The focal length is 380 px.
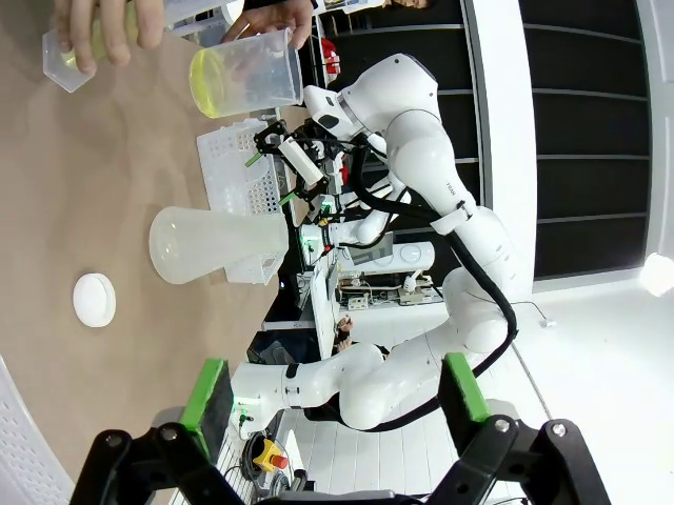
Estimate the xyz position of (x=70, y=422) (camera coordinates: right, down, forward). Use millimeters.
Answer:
(-237, 146, 259)

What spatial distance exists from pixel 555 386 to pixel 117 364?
389.7 cm

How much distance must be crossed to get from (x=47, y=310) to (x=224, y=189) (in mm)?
389

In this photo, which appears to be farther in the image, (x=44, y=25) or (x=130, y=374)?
(x=130, y=374)

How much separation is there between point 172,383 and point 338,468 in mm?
2827

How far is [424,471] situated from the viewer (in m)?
2.650

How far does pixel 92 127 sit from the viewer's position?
328 mm

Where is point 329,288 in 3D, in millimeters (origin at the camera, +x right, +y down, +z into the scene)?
(-41, 191, 2483)

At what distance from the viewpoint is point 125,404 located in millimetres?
348

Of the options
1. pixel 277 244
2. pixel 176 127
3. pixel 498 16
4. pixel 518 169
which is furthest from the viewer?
pixel 518 169

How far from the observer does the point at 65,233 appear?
29.1 cm

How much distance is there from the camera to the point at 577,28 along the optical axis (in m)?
3.368

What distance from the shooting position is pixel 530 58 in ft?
11.833

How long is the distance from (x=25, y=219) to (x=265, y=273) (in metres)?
0.483

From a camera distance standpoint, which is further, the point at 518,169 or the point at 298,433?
the point at 518,169

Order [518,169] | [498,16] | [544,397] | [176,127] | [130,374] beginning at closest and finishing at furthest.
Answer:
[130,374]
[176,127]
[544,397]
[498,16]
[518,169]

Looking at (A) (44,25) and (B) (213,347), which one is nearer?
(A) (44,25)

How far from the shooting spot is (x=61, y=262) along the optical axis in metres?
0.282

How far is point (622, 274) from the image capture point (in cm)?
465.6

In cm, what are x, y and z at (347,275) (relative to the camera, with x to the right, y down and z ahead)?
(9.6, 12.8, 315.3)

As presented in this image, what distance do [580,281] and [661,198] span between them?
1.864m

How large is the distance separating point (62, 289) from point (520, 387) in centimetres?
387.1

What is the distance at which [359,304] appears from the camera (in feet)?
17.292
